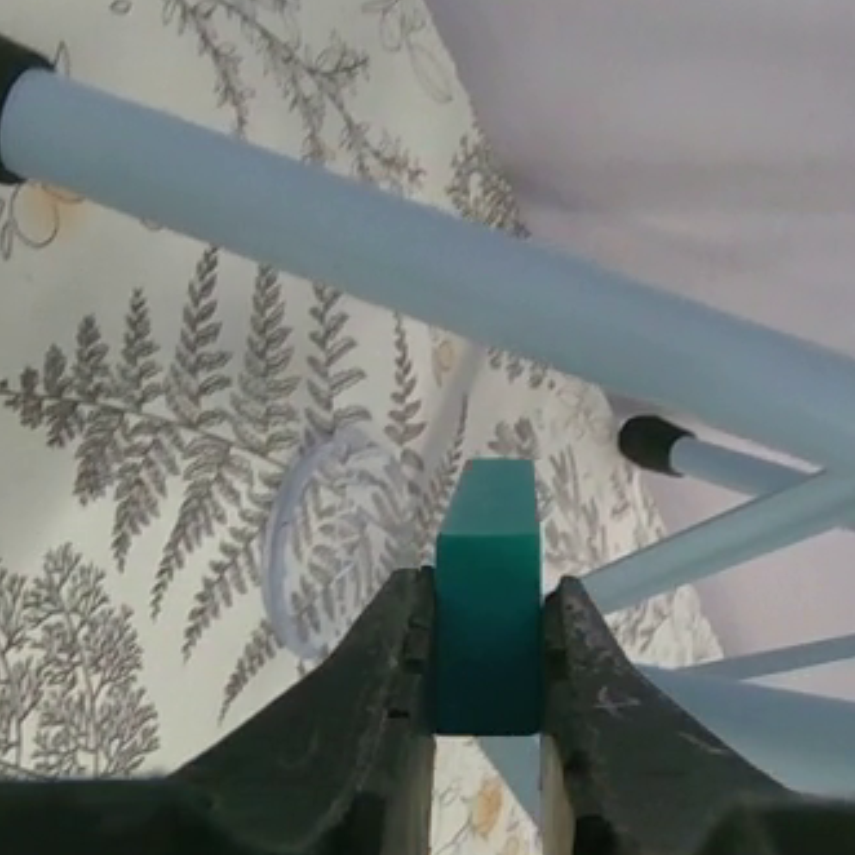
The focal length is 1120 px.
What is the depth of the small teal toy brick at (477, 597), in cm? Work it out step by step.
Real size ~ 1.2 cm
Opposite edges: (437, 597), (541, 597)
Apparent size = 541 - 437 = 104 px
Distance from the camera = focal length * real size / apparent size = 1120 * 1.2 / 104 = 12.9 cm
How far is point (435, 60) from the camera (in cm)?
26.8
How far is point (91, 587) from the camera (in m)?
0.19
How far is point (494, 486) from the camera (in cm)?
17.4
